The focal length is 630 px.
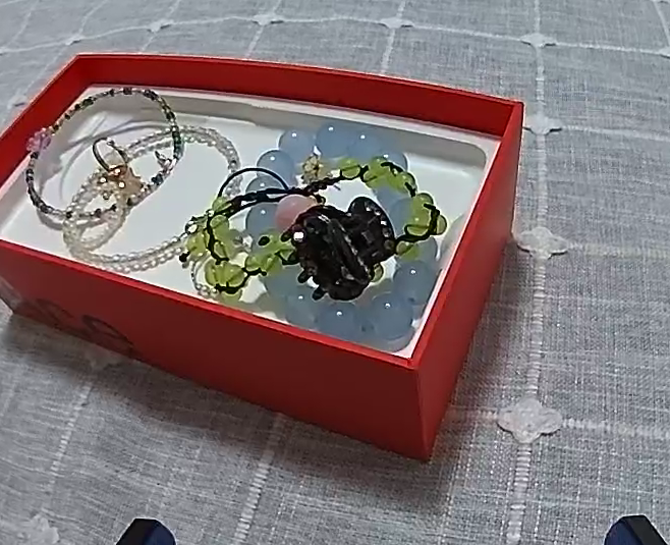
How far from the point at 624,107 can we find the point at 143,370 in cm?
22.6

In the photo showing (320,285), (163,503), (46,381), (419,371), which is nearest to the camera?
(419,371)

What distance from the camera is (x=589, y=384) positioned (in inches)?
6.91

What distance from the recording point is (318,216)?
0.480 ft

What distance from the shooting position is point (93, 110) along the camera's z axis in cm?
23.6

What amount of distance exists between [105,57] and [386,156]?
12.6 cm

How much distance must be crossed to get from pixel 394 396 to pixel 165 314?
6.3cm

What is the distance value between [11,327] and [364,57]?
20.1cm

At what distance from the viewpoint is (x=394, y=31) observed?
30.9 cm

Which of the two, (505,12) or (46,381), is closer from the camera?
(46,381)

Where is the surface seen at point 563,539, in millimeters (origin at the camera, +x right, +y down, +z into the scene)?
(61, 70, 148)

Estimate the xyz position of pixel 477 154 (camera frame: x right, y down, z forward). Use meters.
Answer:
(0.041, -0.035, 0.180)

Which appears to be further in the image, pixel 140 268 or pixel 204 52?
pixel 204 52

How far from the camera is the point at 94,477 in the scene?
0.182 metres

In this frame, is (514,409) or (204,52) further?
(204,52)

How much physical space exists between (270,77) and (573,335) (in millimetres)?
130

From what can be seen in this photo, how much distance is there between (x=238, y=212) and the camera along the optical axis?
0.183m

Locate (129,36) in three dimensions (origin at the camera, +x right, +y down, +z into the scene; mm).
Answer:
(-127, -147, 354)

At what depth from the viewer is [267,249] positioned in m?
0.166

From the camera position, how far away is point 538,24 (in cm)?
30.1

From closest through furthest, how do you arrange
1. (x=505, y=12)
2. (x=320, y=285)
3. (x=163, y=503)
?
(x=320, y=285) < (x=163, y=503) < (x=505, y=12)

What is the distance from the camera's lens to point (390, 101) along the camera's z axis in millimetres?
191

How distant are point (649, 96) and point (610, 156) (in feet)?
0.170
